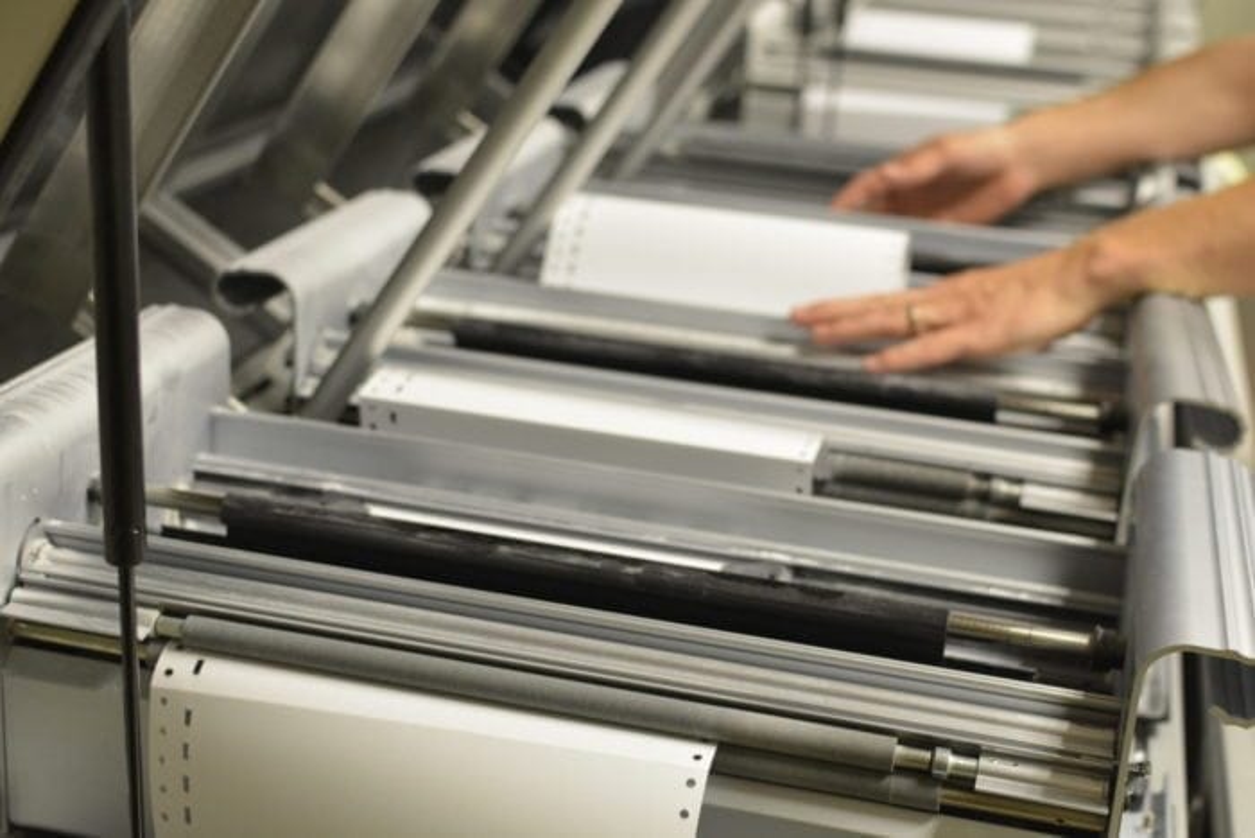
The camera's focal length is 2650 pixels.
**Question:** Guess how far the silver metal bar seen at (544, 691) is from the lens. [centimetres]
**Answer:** About 114.3 cm.

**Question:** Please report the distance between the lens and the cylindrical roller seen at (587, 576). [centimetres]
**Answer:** About 121.9 cm.

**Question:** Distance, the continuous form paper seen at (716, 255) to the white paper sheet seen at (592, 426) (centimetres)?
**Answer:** About 29.0 cm.

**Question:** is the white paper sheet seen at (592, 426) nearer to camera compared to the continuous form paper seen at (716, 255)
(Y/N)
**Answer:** Y.

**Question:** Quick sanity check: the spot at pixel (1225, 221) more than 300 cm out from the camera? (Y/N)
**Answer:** N.

